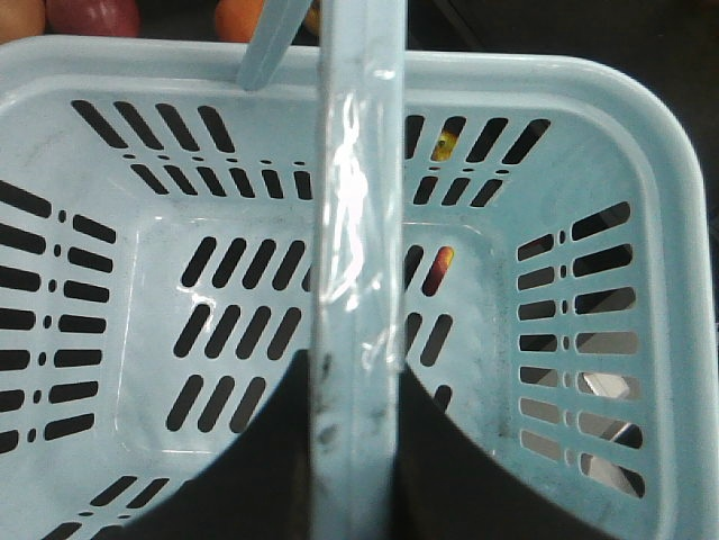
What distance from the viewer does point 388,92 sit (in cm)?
9.4

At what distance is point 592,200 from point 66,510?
0.268 m

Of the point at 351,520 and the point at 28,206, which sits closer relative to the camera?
the point at 351,520

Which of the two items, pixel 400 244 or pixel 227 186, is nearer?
pixel 400 244

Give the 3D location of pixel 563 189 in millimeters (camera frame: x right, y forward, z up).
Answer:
(96, 248, 26)

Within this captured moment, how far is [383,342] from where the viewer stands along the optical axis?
0.083 meters

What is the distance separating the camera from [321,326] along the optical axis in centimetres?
8.6

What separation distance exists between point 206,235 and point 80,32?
41.7 centimetres

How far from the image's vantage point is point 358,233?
0.089 metres

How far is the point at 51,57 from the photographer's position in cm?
20.6

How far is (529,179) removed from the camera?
0.857ft

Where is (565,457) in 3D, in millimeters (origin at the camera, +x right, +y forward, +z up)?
(97, 250, -93)

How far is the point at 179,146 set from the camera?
0.260 metres

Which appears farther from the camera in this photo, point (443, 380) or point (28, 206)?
point (443, 380)

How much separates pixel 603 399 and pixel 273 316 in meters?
0.181

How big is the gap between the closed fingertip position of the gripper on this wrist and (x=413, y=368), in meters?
0.209

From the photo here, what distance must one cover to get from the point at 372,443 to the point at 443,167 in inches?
8.15

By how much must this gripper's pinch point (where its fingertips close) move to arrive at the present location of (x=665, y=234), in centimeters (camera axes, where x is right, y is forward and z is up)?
(11.2, 7.7, 3.5)

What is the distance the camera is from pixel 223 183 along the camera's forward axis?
308 millimetres

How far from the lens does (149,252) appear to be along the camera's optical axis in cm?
33.0

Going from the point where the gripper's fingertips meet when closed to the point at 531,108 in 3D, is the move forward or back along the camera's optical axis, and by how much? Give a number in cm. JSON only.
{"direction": "forward", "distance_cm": 9.0}

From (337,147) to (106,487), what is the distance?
26.4 cm

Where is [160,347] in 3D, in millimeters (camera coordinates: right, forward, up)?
(-108, 322, -57)

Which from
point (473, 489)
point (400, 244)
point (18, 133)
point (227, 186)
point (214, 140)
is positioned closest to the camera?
point (473, 489)

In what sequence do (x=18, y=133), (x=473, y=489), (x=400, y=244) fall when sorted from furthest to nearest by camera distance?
(x=18, y=133)
(x=400, y=244)
(x=473, y=489)

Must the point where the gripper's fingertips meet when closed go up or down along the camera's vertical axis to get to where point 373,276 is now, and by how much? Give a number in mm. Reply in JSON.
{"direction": "up", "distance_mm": 25}
